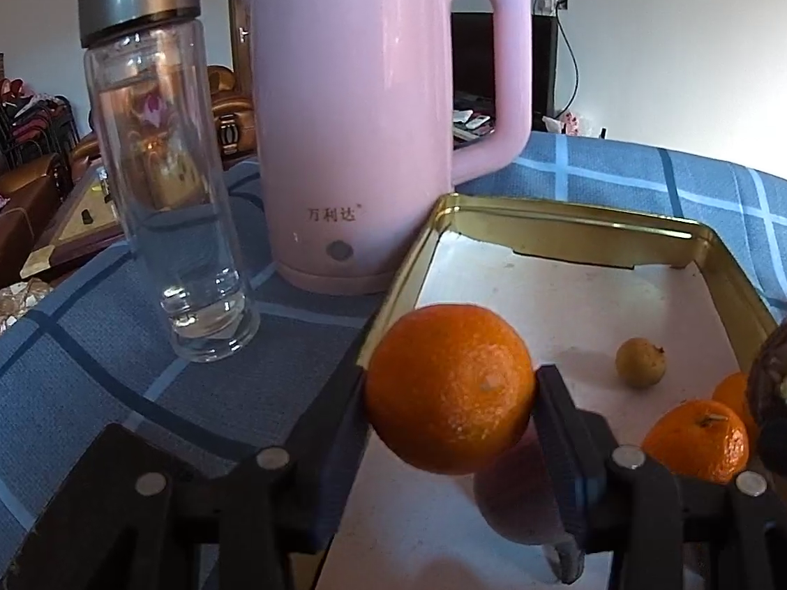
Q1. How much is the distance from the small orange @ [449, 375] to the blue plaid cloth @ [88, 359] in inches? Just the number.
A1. 9.3

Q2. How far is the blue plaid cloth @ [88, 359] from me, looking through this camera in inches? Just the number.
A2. 7.2

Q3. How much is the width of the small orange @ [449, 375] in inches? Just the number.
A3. 1.6

